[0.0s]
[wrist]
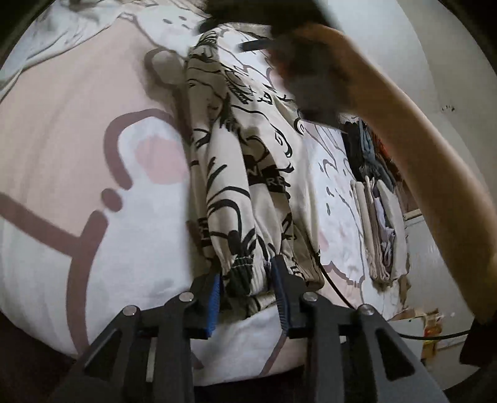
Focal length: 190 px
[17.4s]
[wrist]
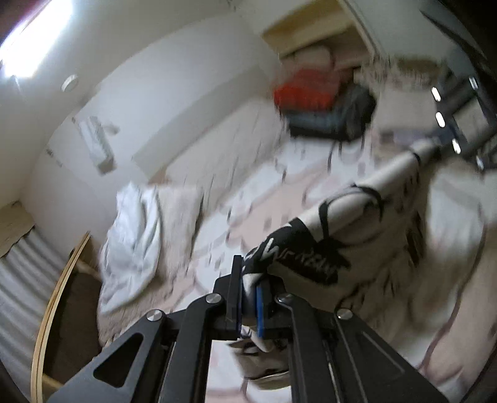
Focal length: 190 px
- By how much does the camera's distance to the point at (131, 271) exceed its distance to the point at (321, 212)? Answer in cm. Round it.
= 48
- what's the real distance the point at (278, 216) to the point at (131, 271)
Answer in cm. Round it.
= 54
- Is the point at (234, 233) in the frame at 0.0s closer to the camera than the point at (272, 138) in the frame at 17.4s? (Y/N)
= Y
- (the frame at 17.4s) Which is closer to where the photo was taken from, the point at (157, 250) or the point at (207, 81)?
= point at (157, 250)
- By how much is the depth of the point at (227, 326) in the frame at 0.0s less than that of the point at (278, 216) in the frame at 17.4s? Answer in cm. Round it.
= 40
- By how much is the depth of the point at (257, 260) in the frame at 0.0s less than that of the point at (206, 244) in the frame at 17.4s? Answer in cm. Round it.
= 53
